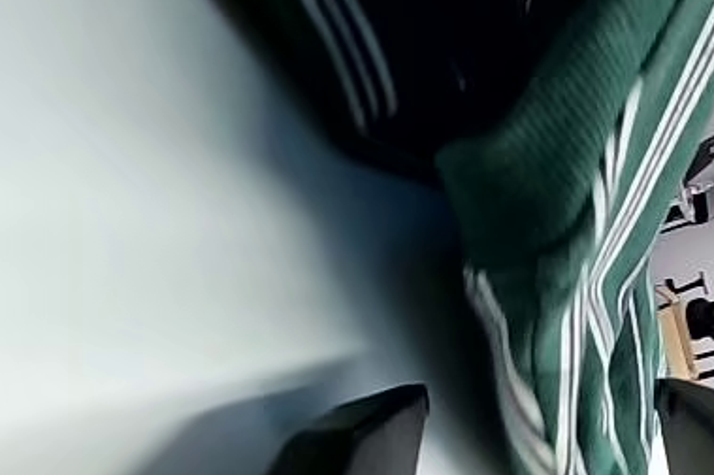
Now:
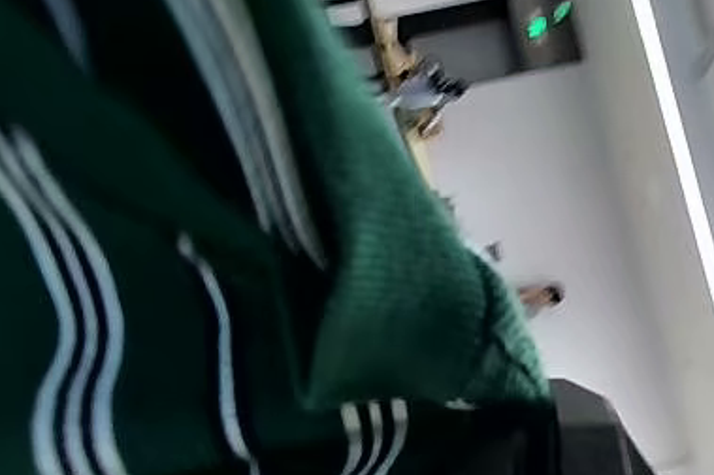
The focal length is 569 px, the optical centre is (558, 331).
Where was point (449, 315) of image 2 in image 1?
moved
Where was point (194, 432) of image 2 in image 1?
moved
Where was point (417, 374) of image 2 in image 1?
moved
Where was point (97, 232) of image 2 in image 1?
moved
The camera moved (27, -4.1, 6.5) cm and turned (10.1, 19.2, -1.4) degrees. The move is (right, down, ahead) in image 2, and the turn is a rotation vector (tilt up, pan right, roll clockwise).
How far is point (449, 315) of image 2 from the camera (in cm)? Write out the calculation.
Same point in image 1: it moved, so can't triangulate
Depth by eye ≈ 8.1 cm
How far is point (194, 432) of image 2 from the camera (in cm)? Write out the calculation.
Same point in image 1: it moved, so can't triangulate
Depth by eye ≈ 9.4 cm
